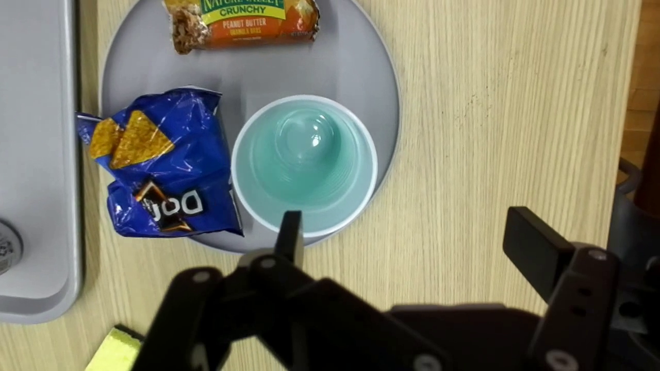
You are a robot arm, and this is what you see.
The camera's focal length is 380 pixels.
Of pixel (x=474, y=353) and pixel (x=204, y=98), the camera is closer to pixel (x=474, y=353).
Of pixel (x=231, y=195) and pixel (x=551, y=242), the camera is closer to pixel (x=551, y=242).
The depth of pixel (x=453, y=221) is 0.382 m.
Pixel (x=123, y=344) is at a depth of 0.386 m.
